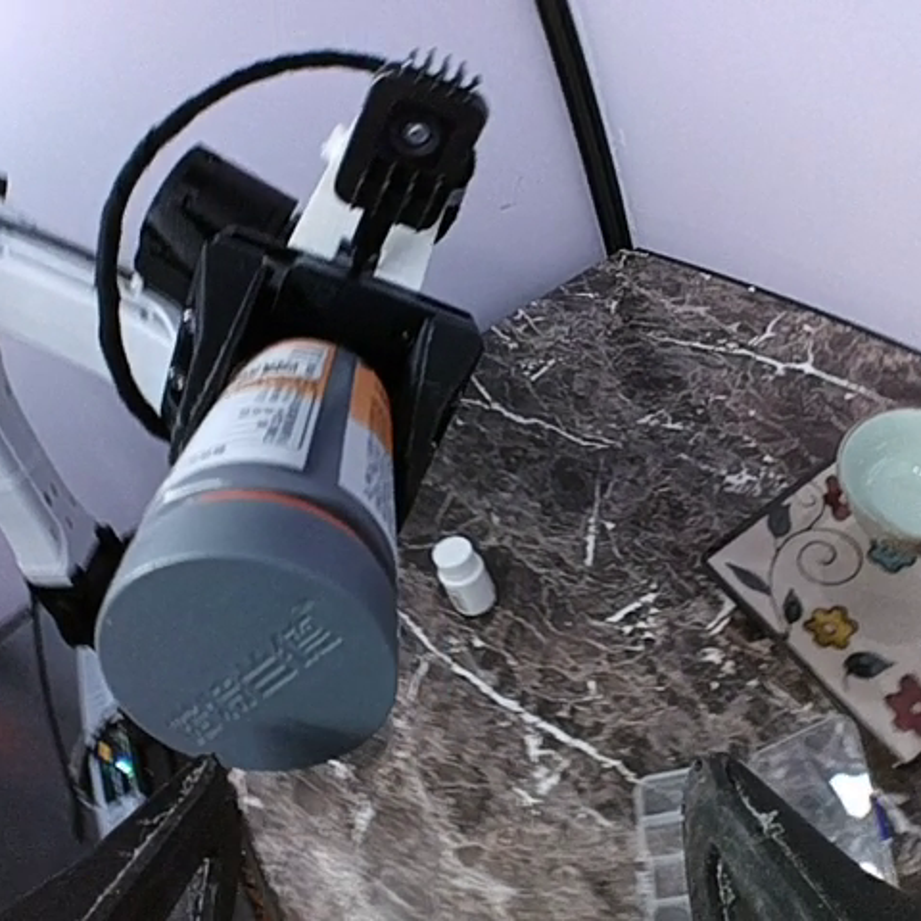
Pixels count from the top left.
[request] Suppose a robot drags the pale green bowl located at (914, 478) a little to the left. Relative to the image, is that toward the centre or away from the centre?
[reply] toward the centre
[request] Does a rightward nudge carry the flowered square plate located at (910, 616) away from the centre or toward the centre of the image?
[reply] away from the centre
